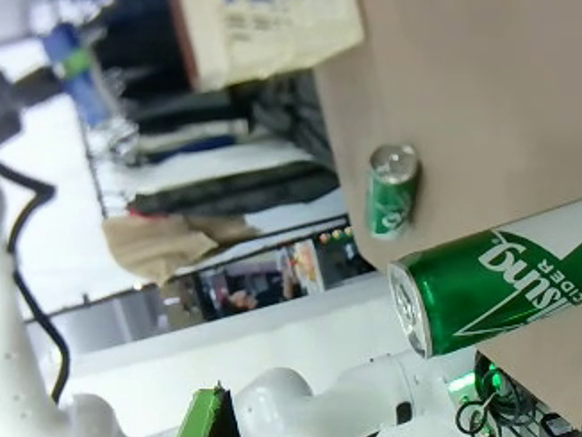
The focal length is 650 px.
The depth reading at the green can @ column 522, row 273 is 0.3 m.
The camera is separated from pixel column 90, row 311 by 2.5 m.
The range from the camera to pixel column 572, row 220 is 0.3 m.
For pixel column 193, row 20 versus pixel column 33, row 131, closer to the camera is pixel column 193, row 20.
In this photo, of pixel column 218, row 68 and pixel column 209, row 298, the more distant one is pixel column 209, row 298.
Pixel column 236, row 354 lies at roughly 1.9 m from the camera.
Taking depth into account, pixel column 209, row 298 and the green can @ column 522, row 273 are 4.2 m apart.
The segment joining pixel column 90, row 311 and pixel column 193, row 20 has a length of 2.0 m.
